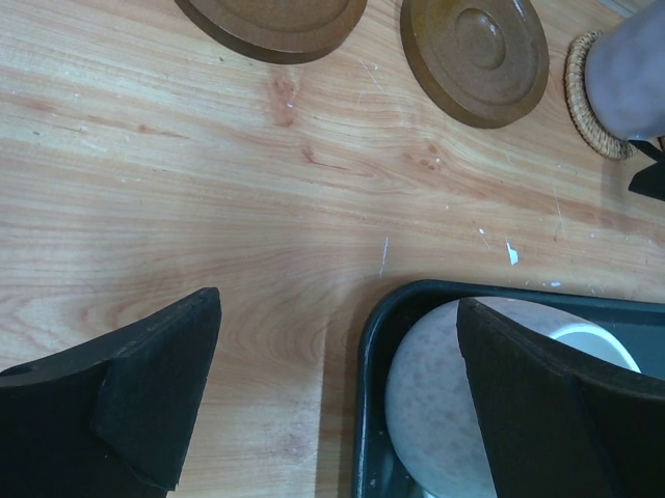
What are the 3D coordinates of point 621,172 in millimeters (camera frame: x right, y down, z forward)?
(219, -62, 311)

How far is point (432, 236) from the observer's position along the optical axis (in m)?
0.23

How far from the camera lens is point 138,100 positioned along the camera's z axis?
0.577ft

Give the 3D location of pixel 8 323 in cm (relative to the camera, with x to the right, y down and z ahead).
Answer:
(-12.4, 2.6, 15.0)

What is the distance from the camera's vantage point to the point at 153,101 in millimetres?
178

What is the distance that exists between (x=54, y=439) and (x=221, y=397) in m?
0.12

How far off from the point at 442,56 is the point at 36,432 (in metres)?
0.25

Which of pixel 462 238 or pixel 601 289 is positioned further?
pixel 601 289

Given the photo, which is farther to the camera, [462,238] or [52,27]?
[462,238]

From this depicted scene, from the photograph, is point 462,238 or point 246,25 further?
point 462,238

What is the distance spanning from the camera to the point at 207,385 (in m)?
0.18

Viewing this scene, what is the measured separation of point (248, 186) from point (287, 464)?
0.13 m

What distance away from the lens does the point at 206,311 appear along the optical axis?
0.439ft

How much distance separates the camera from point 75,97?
0.544ft

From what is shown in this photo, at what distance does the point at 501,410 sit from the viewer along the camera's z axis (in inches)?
4.20

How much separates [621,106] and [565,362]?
0.26m

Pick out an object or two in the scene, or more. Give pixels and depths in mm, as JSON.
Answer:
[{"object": "white cup", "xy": [436, 405], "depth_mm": 151}, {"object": "woven tan coaster", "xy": [579, 102], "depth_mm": 287}]

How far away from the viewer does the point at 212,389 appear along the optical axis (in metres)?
0.18
